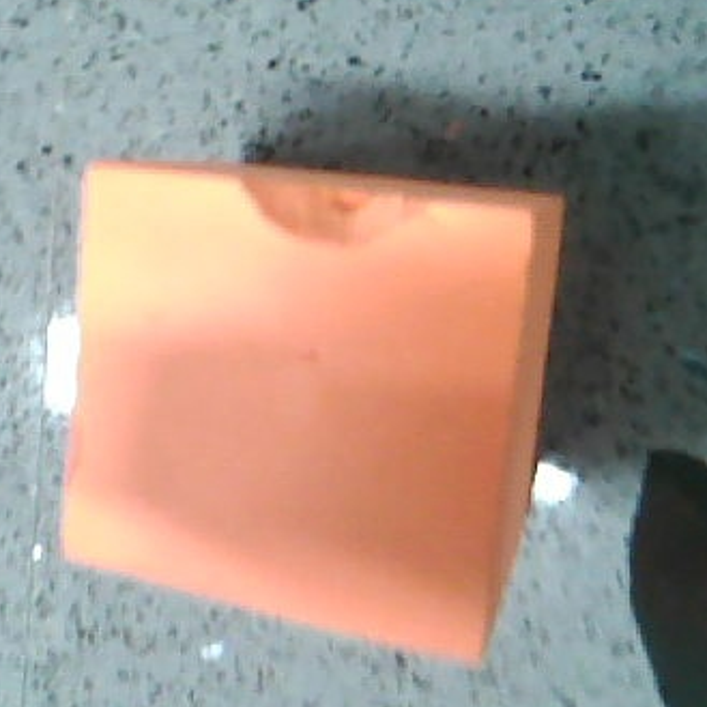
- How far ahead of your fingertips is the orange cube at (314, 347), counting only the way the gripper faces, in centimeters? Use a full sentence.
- Moving straight along its axis, the tool tip reaches the level of the orange cube at (314, 347) after 1.3 centimeters.
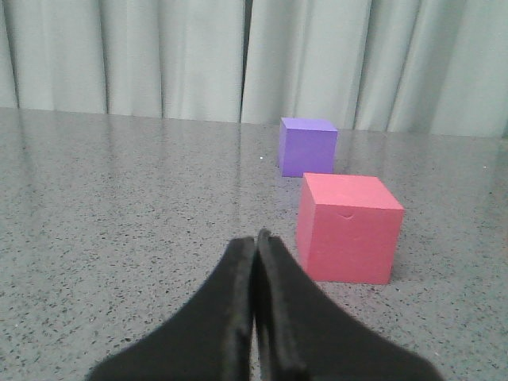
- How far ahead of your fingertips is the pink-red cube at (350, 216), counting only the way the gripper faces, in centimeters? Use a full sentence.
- Moving straight along its axis, the tool tip reaches the level of the pink-red cube at (350, 216) after 13.9 centimeters.
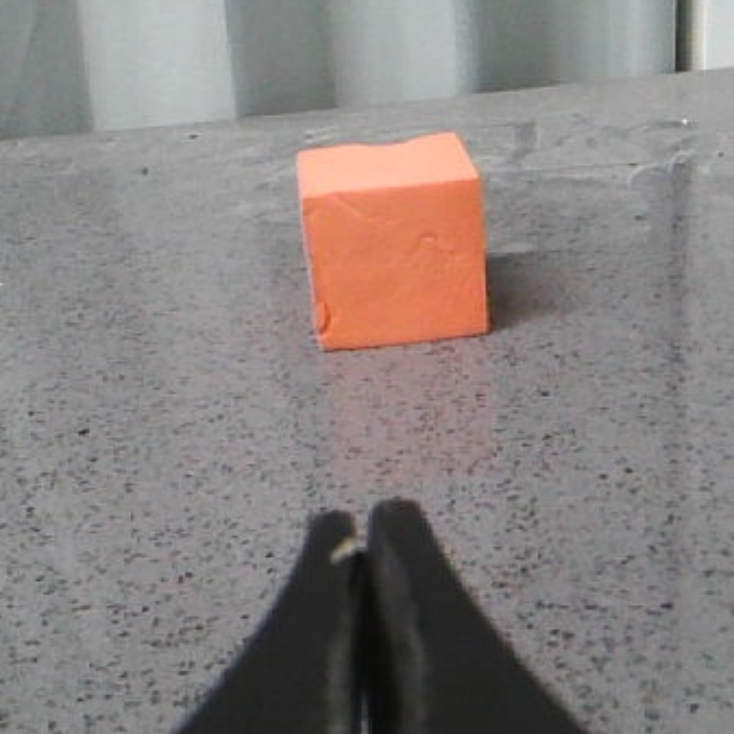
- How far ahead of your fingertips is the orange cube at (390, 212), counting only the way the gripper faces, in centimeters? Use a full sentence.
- Moving straight along its axis, the tool tip reaches the level of the orange cube at (390, 212) after 24.1 centimeters.
